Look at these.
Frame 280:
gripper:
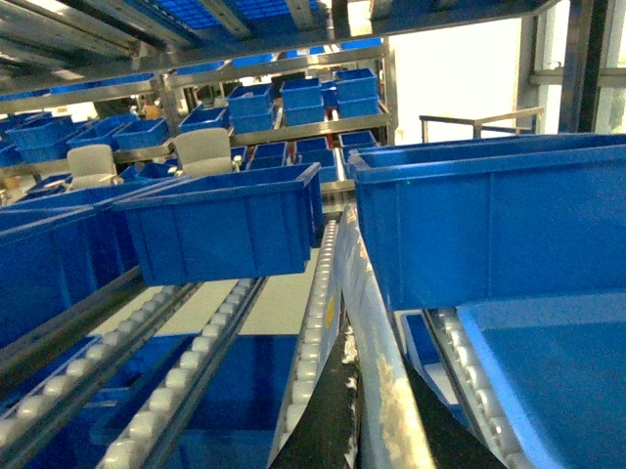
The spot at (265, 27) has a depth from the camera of 90.7 cm.
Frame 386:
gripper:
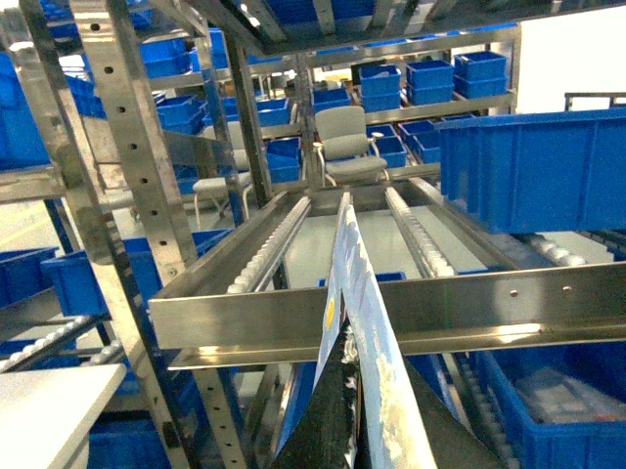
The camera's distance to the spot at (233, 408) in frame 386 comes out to 77.8 cm.
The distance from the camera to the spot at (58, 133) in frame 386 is 52.9 cm.
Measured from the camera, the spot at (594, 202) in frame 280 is 42.1 cm away.
